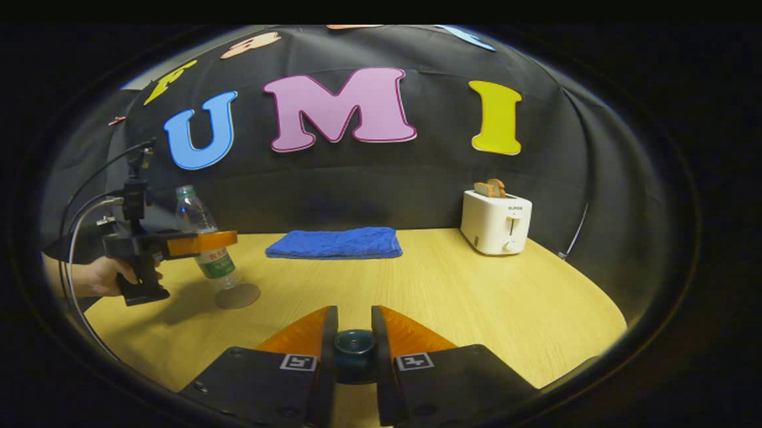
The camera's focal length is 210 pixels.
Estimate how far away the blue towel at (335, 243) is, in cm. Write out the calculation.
True size ≈ 35.5 cm
Edges: (269, 246), (398, 241)
Size in the image = √((398 − 269)² + (246 − 241)²) = 129 px
Depth = focal length × true size / size in the image = 210 × 35.5 / 129 = 57.8 cm
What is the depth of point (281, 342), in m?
0.087
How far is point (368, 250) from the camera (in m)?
0.513
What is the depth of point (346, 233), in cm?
62.7
